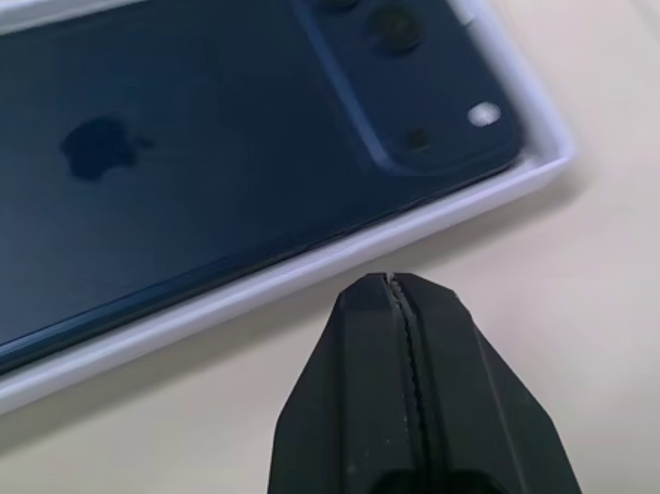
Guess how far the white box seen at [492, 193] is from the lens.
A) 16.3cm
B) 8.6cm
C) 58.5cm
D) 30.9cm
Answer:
A
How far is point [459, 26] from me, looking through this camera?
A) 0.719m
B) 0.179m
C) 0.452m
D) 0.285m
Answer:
B
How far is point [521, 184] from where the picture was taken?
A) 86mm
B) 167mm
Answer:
B
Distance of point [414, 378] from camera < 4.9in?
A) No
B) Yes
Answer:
B
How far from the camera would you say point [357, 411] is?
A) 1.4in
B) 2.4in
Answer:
B
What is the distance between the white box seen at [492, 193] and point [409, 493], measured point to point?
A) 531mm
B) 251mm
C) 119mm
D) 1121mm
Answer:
C
